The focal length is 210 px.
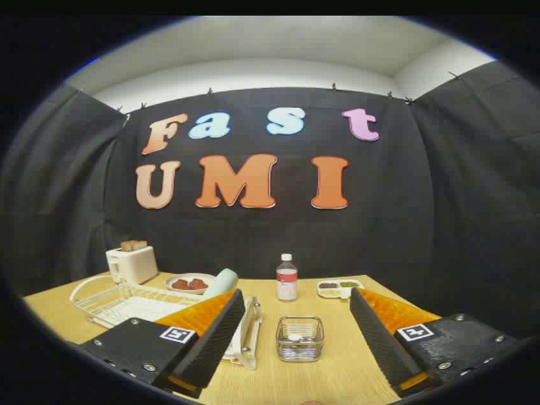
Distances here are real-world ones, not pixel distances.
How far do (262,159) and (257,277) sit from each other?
0.56 m

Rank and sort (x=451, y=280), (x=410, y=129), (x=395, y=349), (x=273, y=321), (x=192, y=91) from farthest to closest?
(x=192, y=91), (x=410, y=129), (x=451, y=280), (x=273, y=321), (x=395, y=349)

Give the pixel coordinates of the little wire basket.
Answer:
(299, 338)

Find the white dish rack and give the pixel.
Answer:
(116, 301)

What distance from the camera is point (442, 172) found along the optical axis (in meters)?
0.69

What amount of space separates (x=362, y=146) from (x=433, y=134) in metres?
0.39

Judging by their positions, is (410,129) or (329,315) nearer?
(329,315)

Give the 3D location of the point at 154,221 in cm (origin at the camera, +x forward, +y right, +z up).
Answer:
(89.6, -55.7, -8.9)

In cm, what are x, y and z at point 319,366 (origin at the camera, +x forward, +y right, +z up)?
(23.9, 7.5, -31.5)

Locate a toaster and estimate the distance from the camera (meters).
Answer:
(132, 263), 0.600 meters

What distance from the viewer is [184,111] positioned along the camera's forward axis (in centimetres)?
95.9

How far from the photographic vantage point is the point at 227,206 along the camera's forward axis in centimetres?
85.2

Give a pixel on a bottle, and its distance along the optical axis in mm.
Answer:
(286, 277), 539 mm

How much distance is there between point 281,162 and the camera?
847 mm

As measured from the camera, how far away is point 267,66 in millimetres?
1047

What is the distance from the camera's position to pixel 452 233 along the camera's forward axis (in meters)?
0.62

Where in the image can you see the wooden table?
(286,381)

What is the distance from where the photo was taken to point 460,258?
55.9 centimetres

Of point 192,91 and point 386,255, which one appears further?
point 192,91

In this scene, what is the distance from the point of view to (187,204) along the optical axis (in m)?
0.88

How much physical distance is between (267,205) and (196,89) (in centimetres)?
95.2

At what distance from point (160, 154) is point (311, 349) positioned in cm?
108.2
